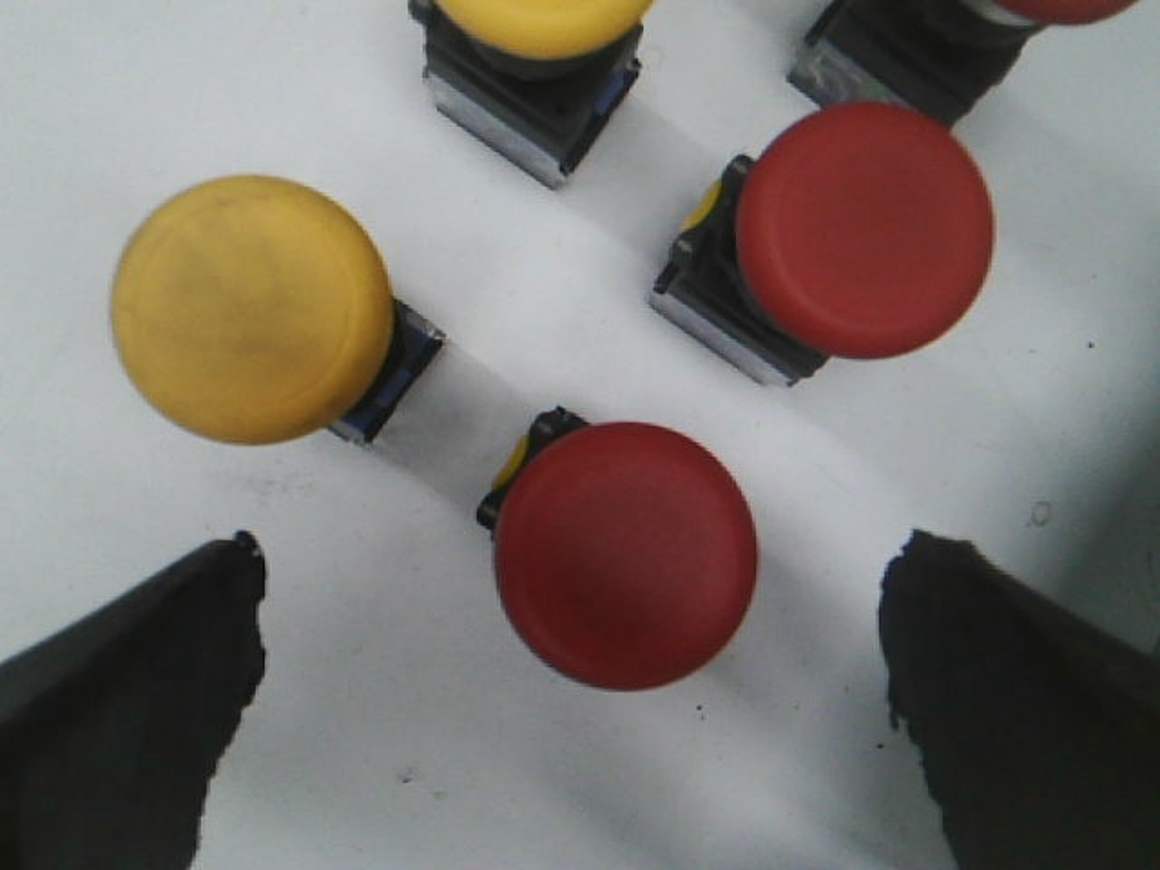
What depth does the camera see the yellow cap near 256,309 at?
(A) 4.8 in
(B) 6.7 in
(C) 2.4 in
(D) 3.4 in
A
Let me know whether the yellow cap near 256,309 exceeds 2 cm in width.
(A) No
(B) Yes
B
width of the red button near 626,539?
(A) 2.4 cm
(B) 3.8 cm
B
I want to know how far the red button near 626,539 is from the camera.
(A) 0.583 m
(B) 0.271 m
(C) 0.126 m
C
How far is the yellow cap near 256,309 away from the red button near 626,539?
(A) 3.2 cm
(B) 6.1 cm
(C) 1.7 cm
B
